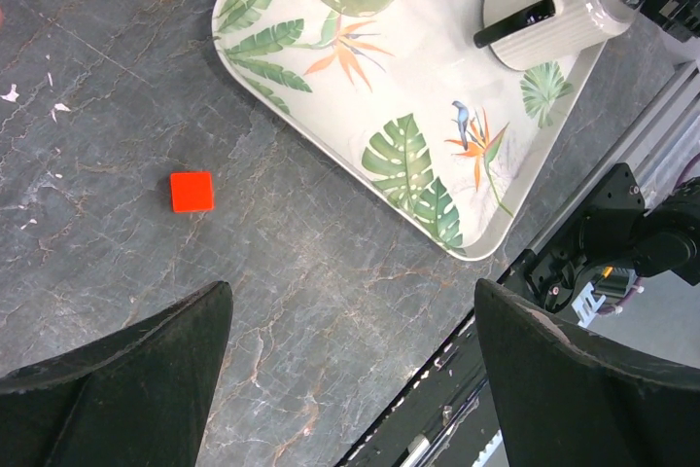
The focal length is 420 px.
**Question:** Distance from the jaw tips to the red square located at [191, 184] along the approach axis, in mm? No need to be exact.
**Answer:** 116

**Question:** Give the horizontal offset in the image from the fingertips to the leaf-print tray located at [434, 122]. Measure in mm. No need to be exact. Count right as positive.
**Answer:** 72

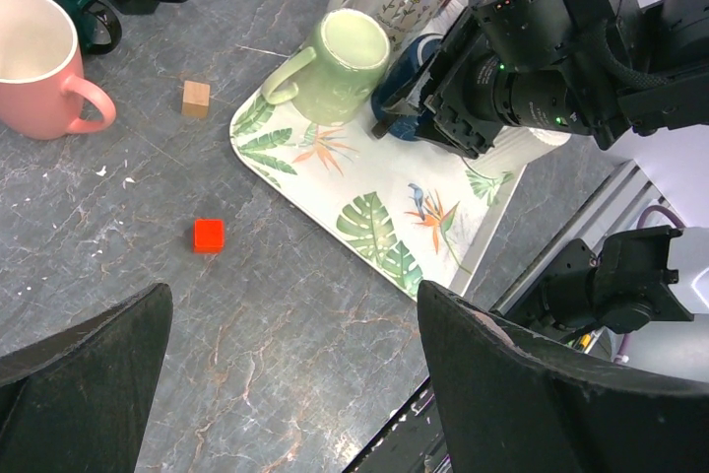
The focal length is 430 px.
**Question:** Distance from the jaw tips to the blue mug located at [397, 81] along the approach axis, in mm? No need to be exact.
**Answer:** 334

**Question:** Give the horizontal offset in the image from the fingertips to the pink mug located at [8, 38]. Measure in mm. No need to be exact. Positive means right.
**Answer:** -224

